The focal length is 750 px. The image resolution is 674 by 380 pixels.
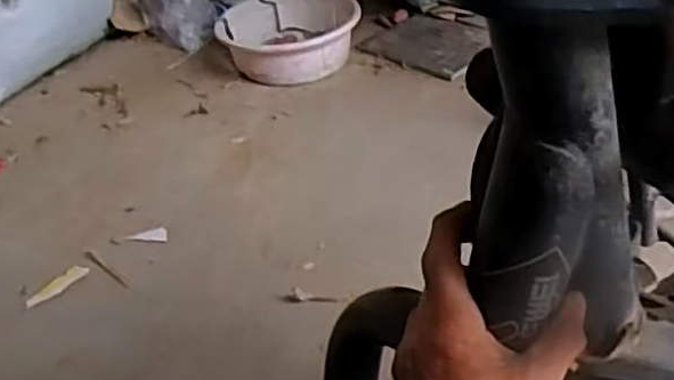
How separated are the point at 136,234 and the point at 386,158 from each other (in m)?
0.47

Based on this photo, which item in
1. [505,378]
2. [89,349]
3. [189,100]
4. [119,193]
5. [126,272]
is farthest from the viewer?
[189,100]

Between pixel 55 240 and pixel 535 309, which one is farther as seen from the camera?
pixel 55 240

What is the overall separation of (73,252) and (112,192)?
0.16 m

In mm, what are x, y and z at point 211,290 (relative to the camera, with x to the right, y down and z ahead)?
(-194, 157, 1200)

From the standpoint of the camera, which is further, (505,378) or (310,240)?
(310,240)

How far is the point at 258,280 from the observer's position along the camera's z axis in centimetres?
121.6

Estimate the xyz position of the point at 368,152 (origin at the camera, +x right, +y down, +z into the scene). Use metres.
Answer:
(0.062, -0.072, 1.444)

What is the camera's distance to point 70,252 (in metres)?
1.31

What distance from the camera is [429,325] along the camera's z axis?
0.37 m

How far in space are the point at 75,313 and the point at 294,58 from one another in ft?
2.23

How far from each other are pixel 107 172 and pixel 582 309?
123.1 centimetres

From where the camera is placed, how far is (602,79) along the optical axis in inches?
12.00

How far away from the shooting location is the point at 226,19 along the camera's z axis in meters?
1.74

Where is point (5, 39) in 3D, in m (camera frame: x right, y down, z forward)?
(-0.680, -0.310, 1.621)

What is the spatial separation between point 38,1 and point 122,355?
0.90 meters

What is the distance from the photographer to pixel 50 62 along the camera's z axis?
70.03 inches

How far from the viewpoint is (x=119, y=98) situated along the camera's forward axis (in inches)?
66.33

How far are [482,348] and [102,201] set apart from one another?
3.811 feet

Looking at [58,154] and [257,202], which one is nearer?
[257,202]

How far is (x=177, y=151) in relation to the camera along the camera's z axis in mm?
1520

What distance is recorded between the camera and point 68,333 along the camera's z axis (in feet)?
3.78

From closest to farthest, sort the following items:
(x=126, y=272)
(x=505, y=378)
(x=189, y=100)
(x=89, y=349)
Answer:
1. (x=505, y=378)
2. (x=89, y=349)
3. (x=126, y=272)
4. (x=189, y=100)
